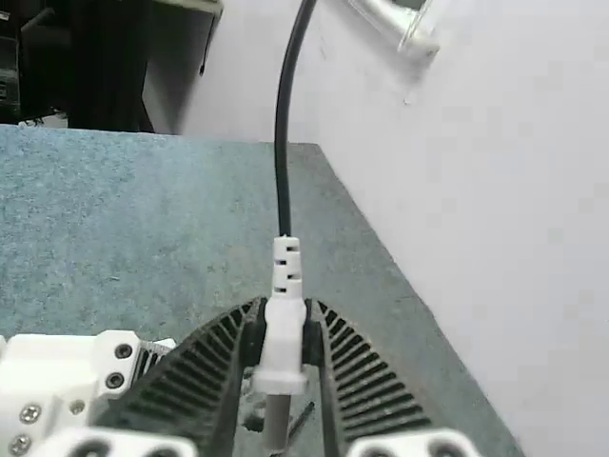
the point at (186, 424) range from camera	3.0 in
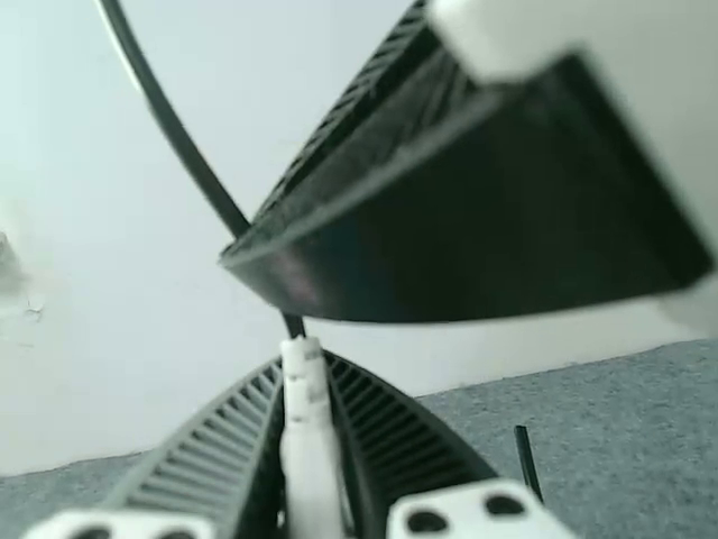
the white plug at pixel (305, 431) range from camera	3.8 in
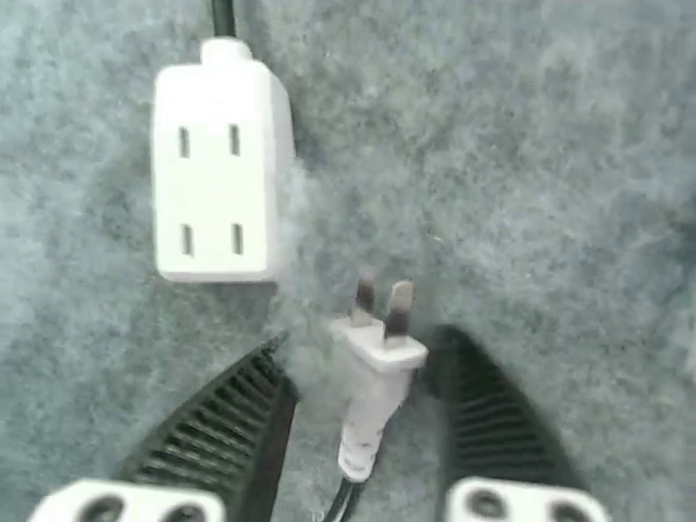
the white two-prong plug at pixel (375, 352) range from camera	4.3 in
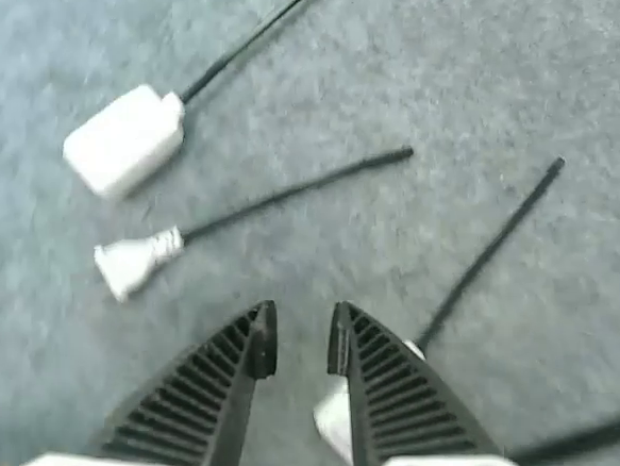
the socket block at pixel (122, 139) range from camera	9.2 in
